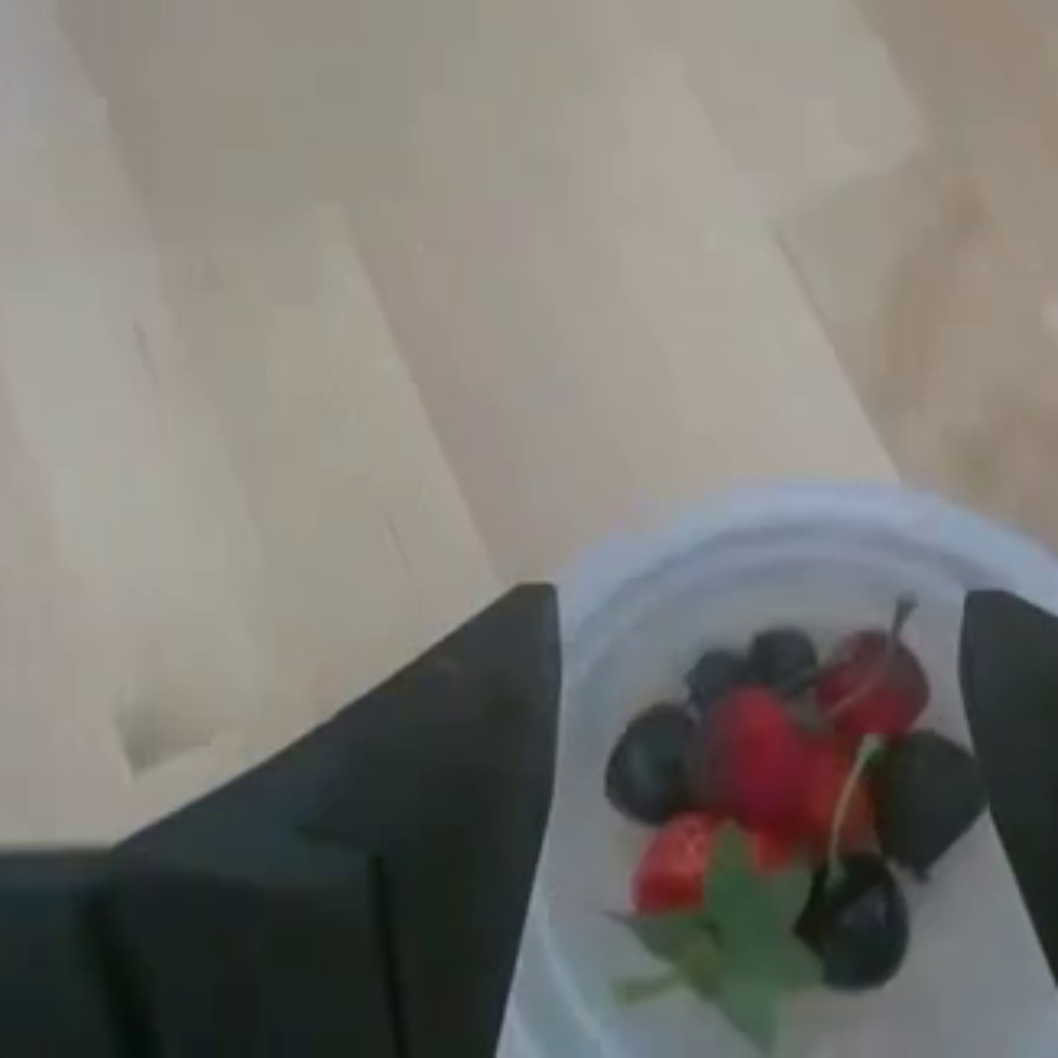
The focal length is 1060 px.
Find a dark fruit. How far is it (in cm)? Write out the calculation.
Location: (855, 916)
Edges: (851, 855), (851, 988)
Apparent span = 988 − 855 = 133 px
True span ≈ 2.7 cm
Distance from the camera = focal length × true span / apparent span = 1060 × 2.7 / 133 = 21.5 cm
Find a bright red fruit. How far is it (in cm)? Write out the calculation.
Location: (748, 764)
Edges: (740, 822), (762, 691)
Apparent span = √((762 − 740)² + (822 − 691)²) = 133 px
True span ≈ 2.5 cm
Distance from the camera = focal length × true span / apparent span = 1060 × 2.5 / 133 = 19.9 cm
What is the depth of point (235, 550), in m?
0.245
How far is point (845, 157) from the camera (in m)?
0.254
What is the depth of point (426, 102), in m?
0.266
